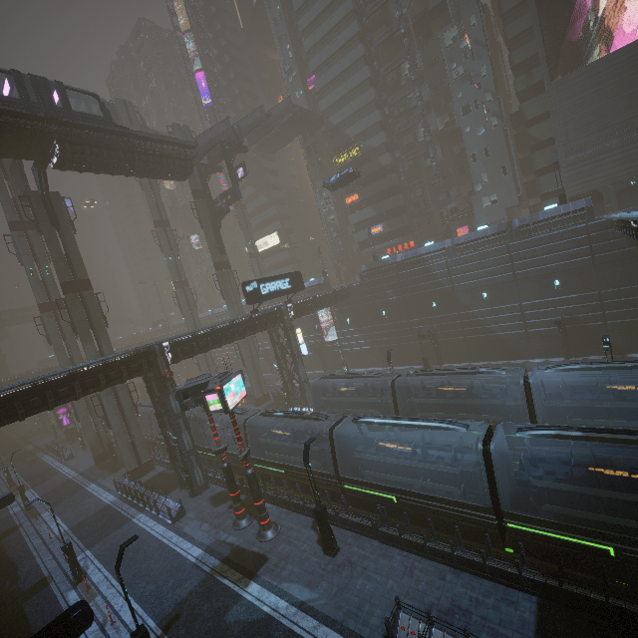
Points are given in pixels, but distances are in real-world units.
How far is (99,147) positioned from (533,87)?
156 feet

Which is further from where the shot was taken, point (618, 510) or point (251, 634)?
point (251, 634)

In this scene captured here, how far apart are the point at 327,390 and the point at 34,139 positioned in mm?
29917

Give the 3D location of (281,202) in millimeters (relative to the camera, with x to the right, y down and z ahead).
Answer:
(-7661, -23801, 65375)

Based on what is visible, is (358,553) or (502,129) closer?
(358,553)

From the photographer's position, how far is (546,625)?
34.9 ft

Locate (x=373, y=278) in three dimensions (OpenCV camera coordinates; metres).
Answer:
(7.07, -5.25, 41.50)

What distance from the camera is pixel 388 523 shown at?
16.2 meters

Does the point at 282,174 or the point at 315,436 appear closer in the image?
the point at 315,436

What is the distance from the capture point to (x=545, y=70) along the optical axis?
3472 centimetres

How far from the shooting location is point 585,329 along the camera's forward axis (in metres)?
29.2

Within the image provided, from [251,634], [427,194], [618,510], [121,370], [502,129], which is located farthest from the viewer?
[427,194]

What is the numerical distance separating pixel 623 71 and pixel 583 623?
45.6m

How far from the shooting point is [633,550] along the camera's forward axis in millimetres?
10648

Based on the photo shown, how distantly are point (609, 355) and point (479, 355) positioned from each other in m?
10.7

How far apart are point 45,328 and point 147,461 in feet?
61.7

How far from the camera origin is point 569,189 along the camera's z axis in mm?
35938

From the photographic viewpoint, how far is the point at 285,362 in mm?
36562

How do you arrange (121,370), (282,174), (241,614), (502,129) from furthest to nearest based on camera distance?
(282,174), (502,129), (121,370), (241,614)

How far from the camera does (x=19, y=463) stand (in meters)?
46.1

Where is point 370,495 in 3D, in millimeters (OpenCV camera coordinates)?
(2794, 9629, 17359)

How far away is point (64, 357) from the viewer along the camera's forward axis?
3547 centimetres

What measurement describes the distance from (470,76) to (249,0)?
47.7 m
